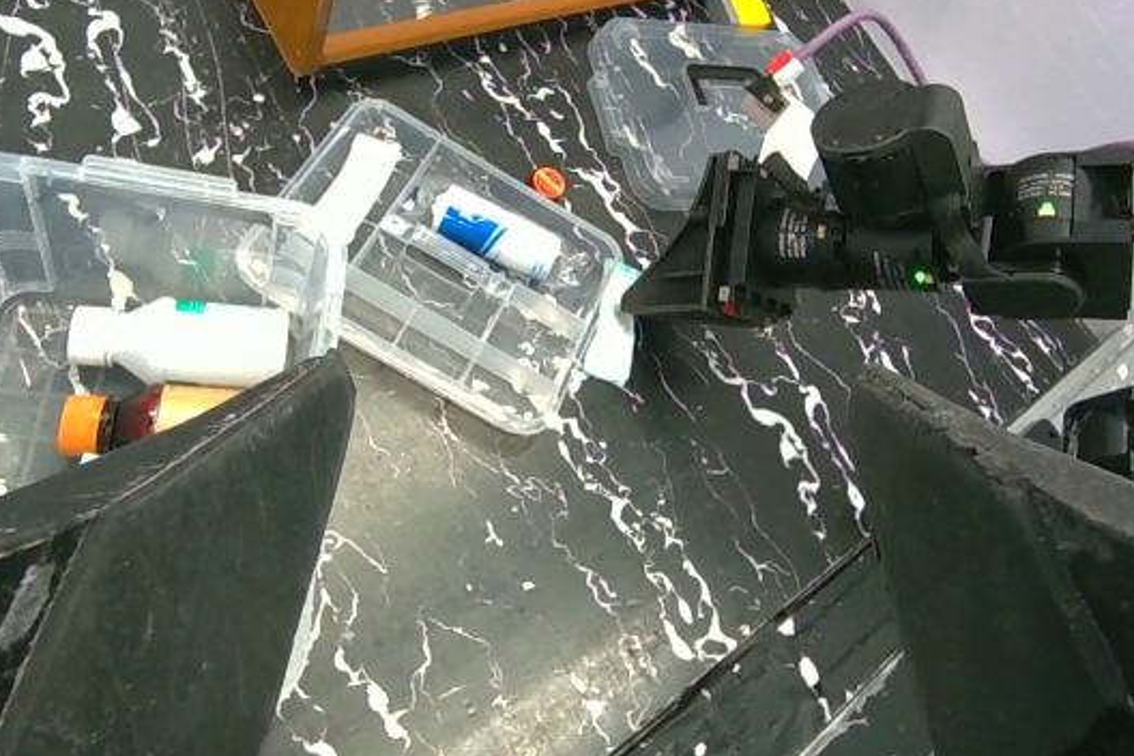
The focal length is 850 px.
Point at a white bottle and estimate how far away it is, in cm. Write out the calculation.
Pixel: (170, 340)
Opposite edges: (175, 380), (179, 301)
Size in the image = sqrt((179 - 175)^2 + (380 - 301)^2) = 79 px
True size ≈ 3.9 cm
Distance = focal length * true size / size in the image = 850 * 3.9 / 79 = 42.0 cm
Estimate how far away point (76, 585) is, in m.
0.074
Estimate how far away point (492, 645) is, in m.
0.451
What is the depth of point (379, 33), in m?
0.569
